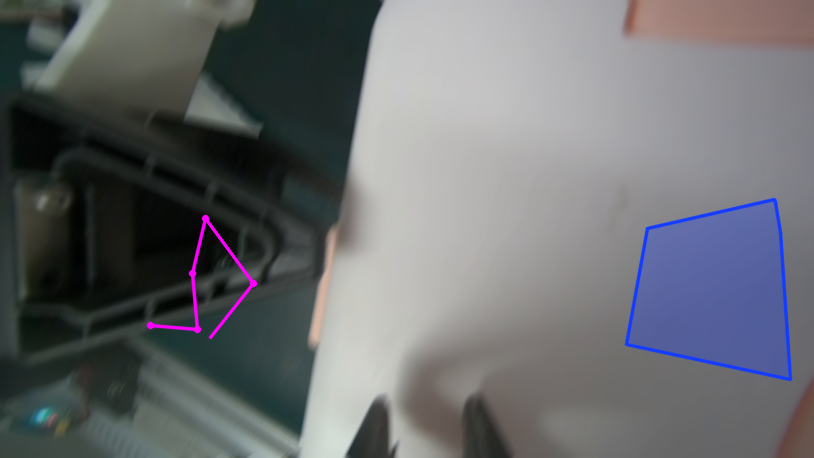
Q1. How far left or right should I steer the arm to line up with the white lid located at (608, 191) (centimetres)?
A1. right 4.6 cm

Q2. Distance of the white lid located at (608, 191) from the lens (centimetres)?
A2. 8.4 cm

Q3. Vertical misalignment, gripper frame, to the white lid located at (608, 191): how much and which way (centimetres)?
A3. up 5.8 cm

